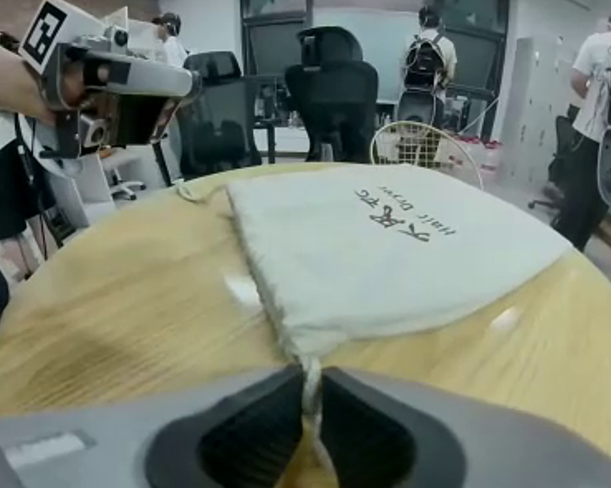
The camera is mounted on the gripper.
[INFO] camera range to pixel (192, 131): 142.5 cm
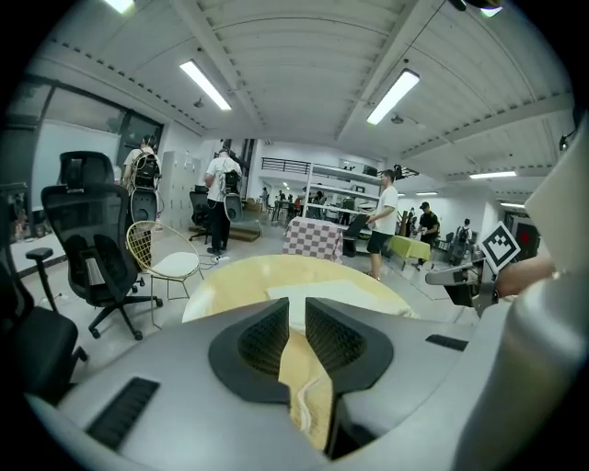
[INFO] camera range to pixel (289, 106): 231.4 cm
